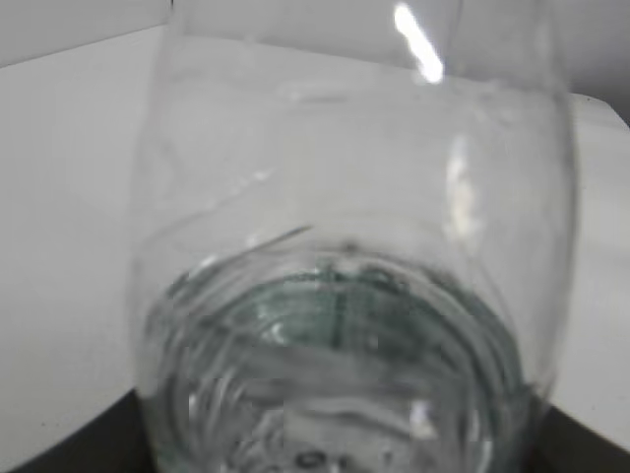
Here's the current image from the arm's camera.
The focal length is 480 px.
Q: Estimate the true distance between pixel (100, 449) and pixel (34, 200). In metres, please.
A: 0.237 m
Q: Estimate the true distance between pixel (390, 102) and pixel (27, 99). In metres, please.
A: 0.288 m
Q: Estimate the true distance between pixel (99, 161) and pixel (497, 433). In metres, please.
A: 0.301 m
